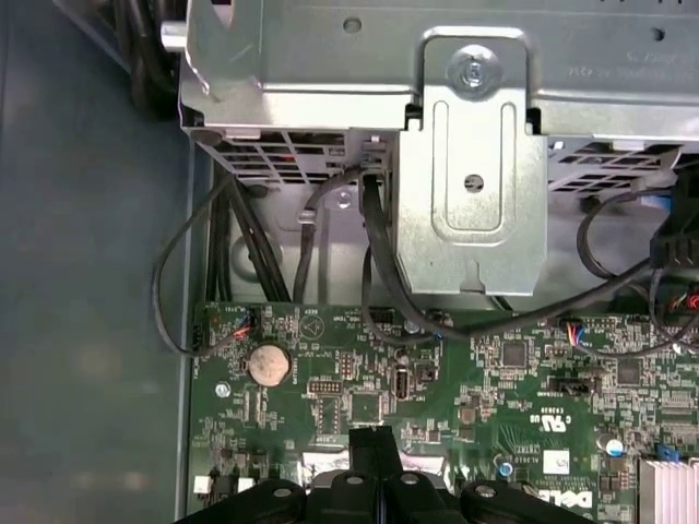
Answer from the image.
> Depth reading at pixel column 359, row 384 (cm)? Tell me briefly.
Roughly 21.8 cm from the viewpoint.
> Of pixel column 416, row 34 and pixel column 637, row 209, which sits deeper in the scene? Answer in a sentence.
Pixel column 637, row 209 is more distant.
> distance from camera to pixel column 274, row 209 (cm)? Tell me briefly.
Roughly 24.0 cm.
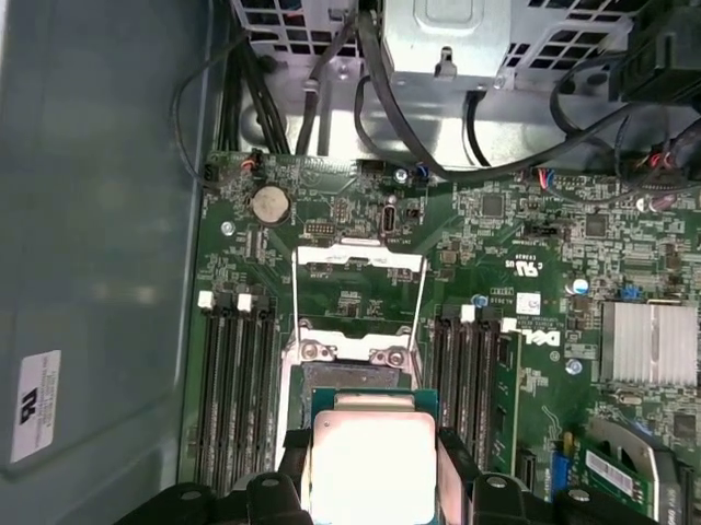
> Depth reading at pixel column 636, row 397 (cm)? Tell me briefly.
Roughly 23.2 cm from the viewpoint.
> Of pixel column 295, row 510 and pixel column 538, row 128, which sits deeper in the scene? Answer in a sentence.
Pixel column 538, row 128 is more distant.
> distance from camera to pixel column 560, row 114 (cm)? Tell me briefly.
Roughly 23.0 cm.
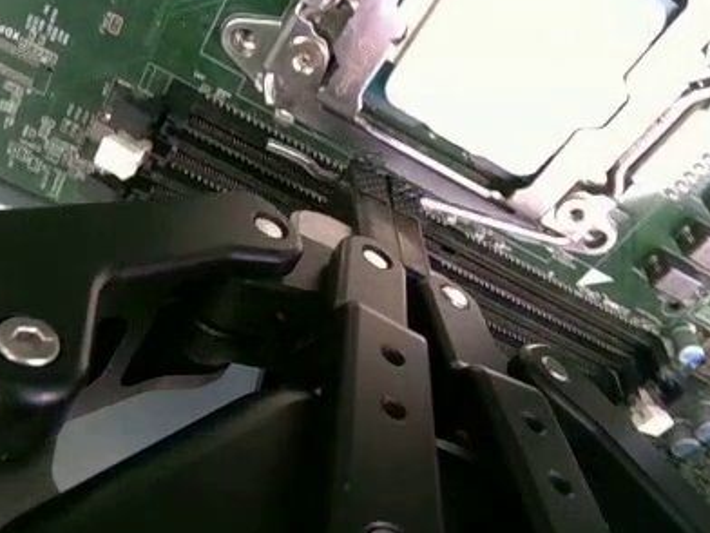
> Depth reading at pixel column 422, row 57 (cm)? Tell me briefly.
Roughly 14.1 cm from the viewpoint.
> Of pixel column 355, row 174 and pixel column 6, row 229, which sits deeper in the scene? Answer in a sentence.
Pixel column 355, row 174 is more distant.
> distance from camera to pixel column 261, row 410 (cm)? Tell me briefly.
Roughly 8.3 cm.
